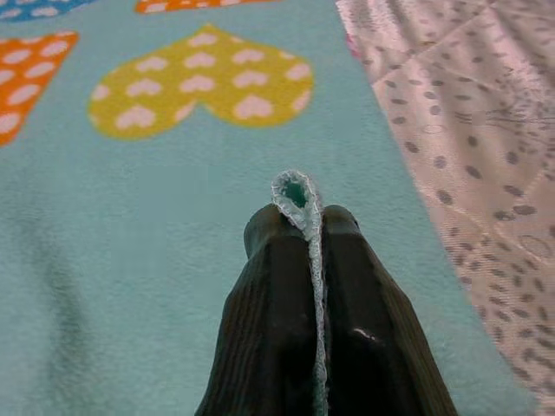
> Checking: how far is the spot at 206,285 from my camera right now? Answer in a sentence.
The distance between the lens and the spot at 206,285 is 0.123 metres.
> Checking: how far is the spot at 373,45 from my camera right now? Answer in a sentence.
The distance between the lens and the spot at 373,45 is 0.238 metres.
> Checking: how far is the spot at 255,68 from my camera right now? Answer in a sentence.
The distance between the lens and the spot at 255,68 is 0.218 metres.
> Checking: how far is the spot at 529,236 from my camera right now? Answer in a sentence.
The distance between the lens and the spot at 529,236 is 0.141 metres.
